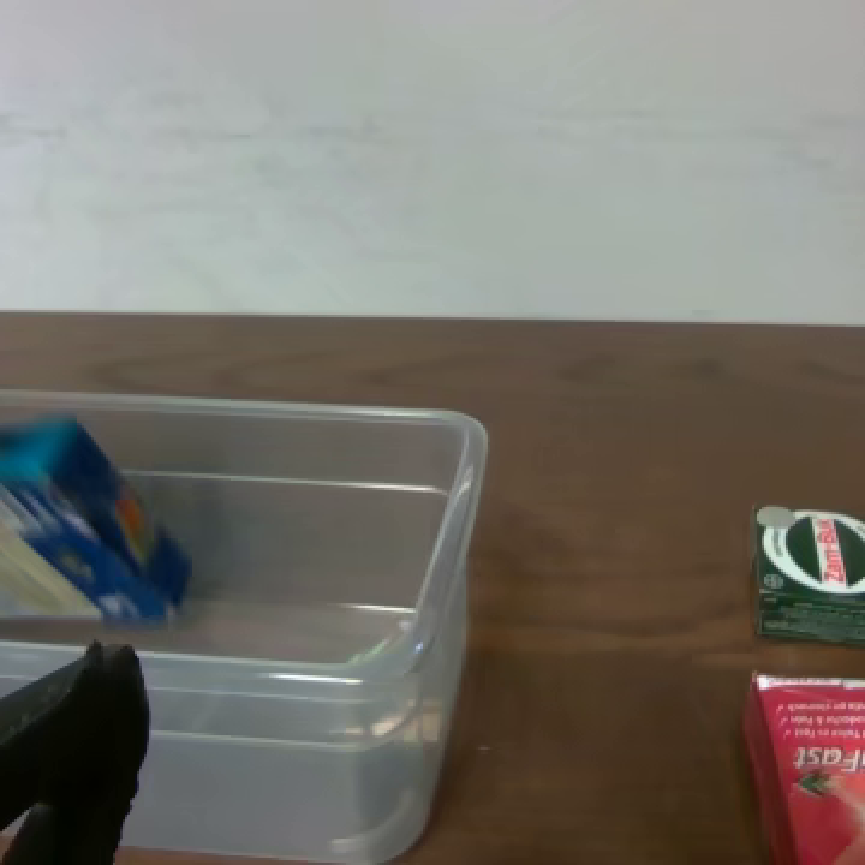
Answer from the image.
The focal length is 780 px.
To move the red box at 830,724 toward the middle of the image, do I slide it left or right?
left
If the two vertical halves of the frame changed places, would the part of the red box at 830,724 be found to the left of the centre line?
yes
